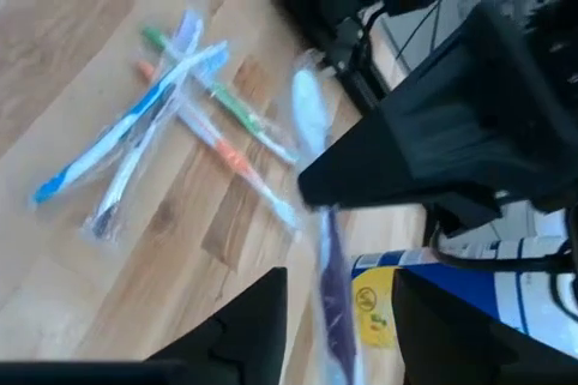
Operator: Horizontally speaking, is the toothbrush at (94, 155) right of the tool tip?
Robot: No
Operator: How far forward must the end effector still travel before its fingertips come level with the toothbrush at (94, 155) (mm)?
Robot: 133 millimeters forward.
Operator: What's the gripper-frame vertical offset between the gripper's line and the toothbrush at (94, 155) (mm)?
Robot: 10 millimeters up relative to the gripper axis.
